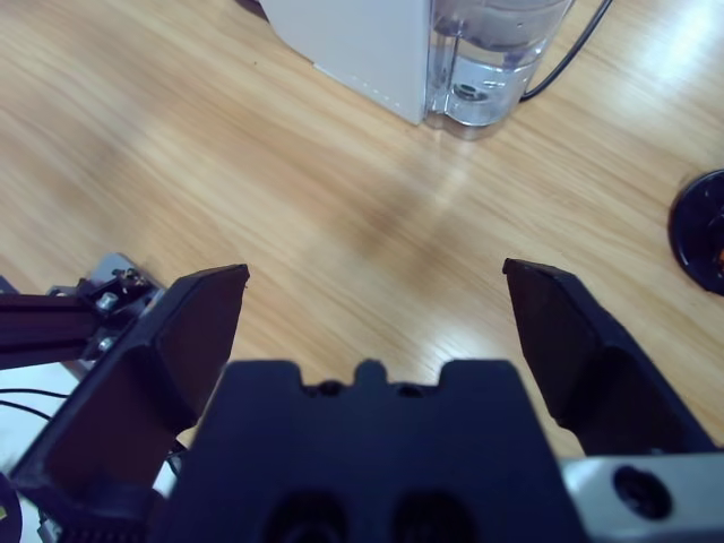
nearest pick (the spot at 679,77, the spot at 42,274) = spot at 679,77
